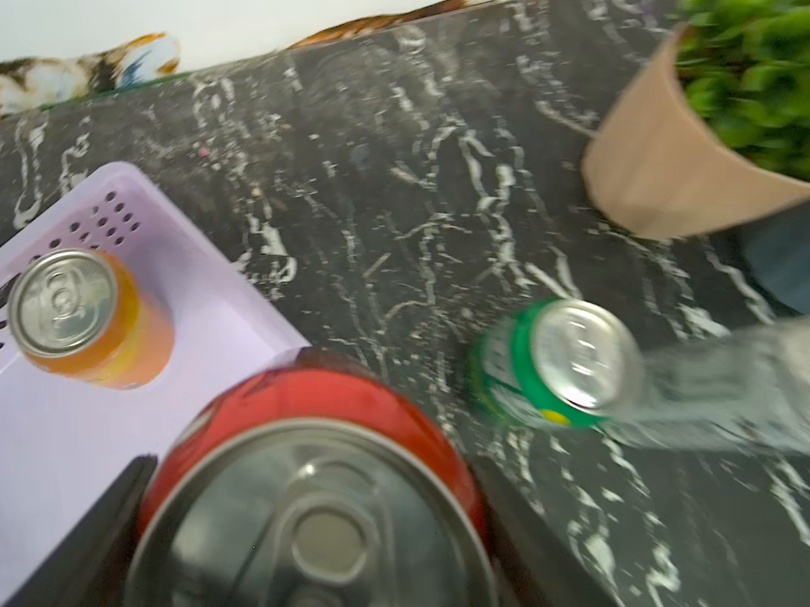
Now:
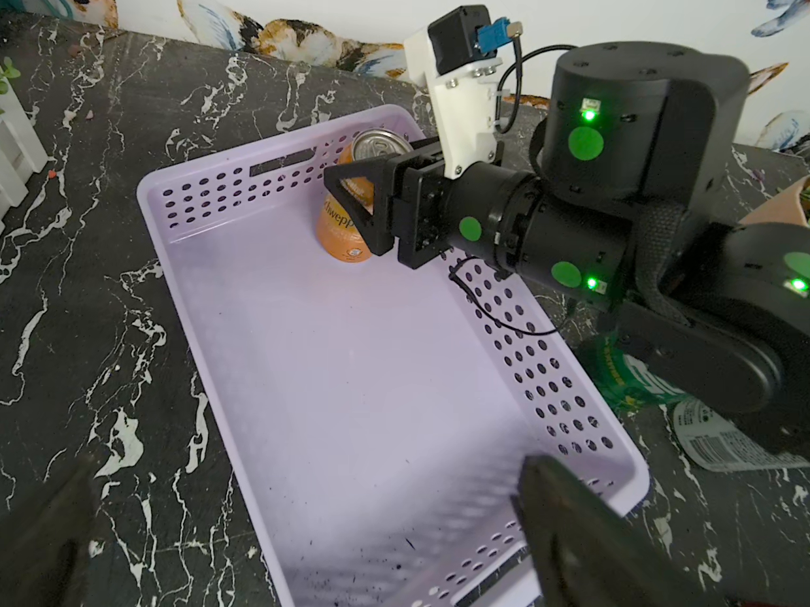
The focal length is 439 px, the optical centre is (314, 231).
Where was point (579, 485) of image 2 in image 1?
on the gripper
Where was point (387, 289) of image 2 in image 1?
[202, 396]
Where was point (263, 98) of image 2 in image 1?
out of view
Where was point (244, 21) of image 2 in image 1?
out of view
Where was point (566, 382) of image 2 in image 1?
hidden
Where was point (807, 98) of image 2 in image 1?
out of view
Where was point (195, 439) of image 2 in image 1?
out of view
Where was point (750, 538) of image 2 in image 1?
[706, 510]
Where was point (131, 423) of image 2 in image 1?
out of view
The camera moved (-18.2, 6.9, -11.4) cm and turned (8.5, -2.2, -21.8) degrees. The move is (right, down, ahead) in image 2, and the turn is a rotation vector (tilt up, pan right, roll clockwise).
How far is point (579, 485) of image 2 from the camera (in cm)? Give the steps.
In image 1: it moves with the camera, so can't triangulate
Depth ≈ 8.6 cm
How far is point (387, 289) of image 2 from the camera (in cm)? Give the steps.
In image 1: (202, 396)
Lens distortion: small, but non-square pixels can throw off triangulation
Depth ≈ 41.7 cm
